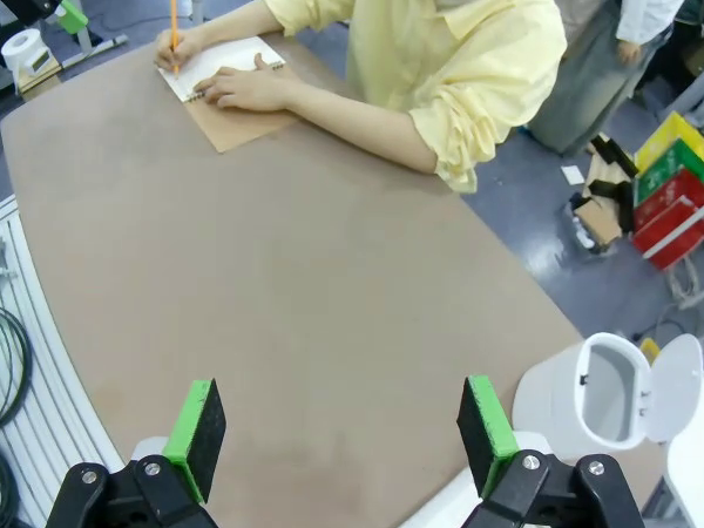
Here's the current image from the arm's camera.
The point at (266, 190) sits fifty-nine centimetres from the camera.
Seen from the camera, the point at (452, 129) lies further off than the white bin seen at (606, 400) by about eleven centimetres.
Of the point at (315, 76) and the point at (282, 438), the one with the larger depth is the point at (315, 76).
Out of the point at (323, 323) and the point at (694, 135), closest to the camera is the point at (323, 323).
